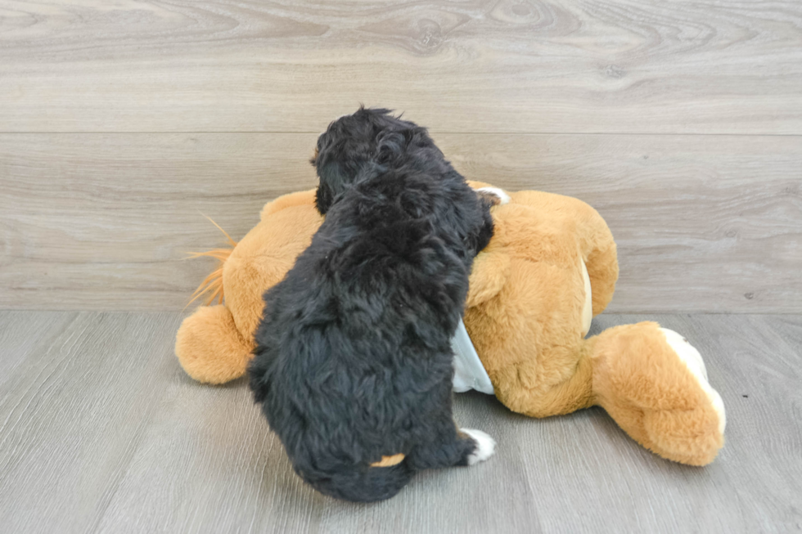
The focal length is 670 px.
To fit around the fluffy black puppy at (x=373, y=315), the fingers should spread 14.7 cm.
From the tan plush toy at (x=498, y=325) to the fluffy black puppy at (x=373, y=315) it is 15.4 cm.
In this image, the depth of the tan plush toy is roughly 60.1 cm.
